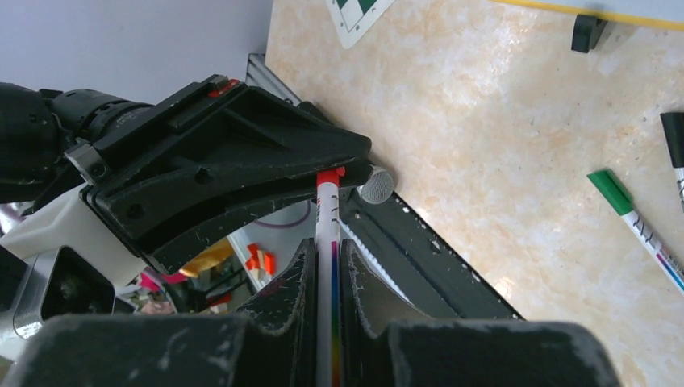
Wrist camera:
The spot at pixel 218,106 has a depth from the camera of 18.5 centimetres.
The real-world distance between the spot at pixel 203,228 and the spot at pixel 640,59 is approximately 33.3 centimetres.
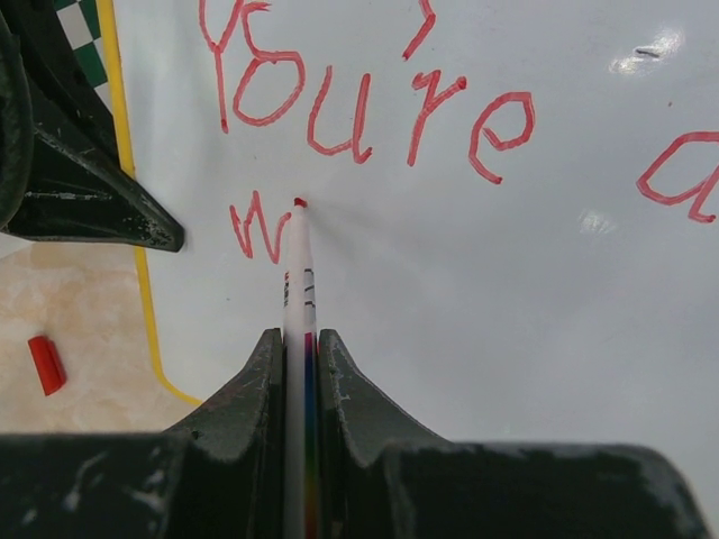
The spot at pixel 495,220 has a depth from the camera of 18.1 centimetres.
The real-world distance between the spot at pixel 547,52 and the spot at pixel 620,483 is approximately 14.0 centimetres.
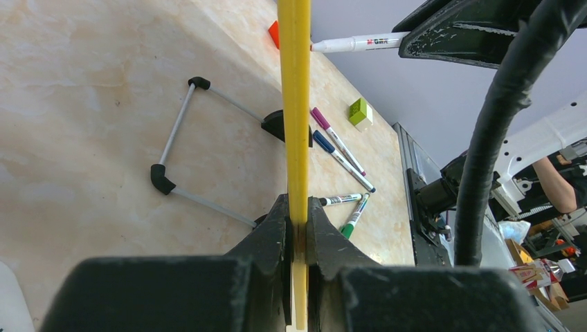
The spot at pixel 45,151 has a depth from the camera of 19.1 centimetres.
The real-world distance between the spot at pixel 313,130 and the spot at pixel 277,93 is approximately 8.0 centimetres.
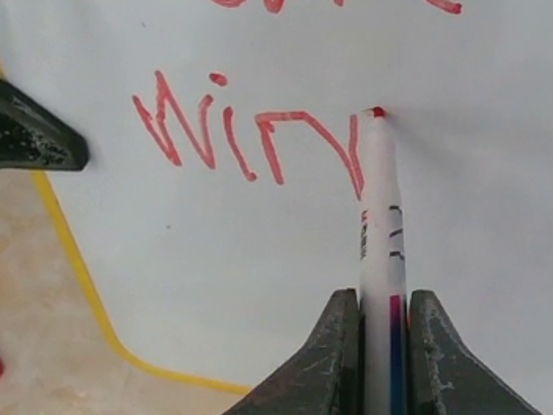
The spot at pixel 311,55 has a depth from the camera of 18.9 centimetres.
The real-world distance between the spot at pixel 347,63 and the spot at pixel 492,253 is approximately 7.8 centimetres.
